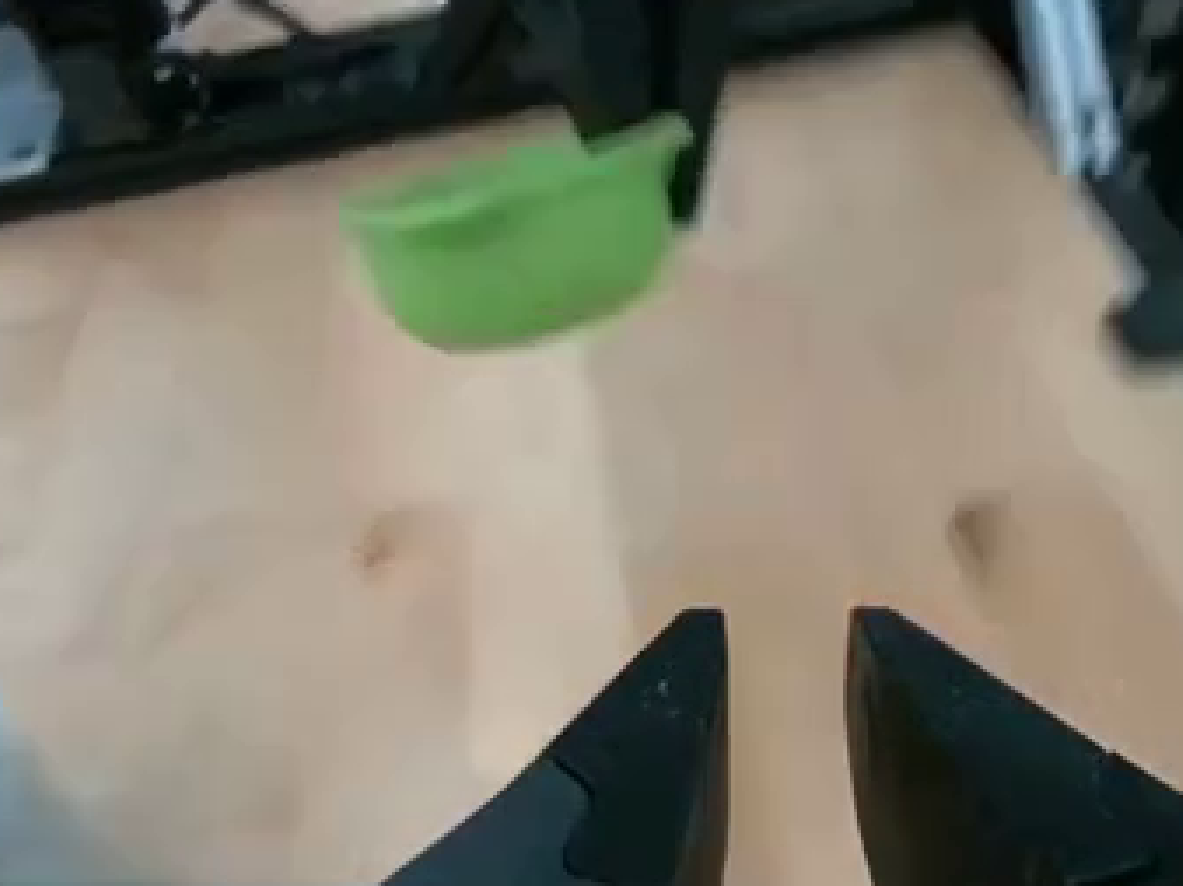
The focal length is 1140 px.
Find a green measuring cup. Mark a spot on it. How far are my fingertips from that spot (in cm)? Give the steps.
Where the fingertips would meet: pixel (790, 680), depth ≈ 11.0 cm
Green measuring cup: pixel (516, 243), depth ≈ 18.3 cm
Ahead = object depth - fingertip depth = 18.3 - 11.0 = 7.3 cm
Right of the fingertips ≈ -3.7 cm
Down from the fingertips ≈ -5.8 cm
Straight-line distance = √(ahead² + right² + down²) = √(7.3² + (-3.7)² + (-5.8)²) = 10.0 cm
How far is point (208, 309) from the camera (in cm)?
42.6
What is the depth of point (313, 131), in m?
0.474
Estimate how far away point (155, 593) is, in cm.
34.0
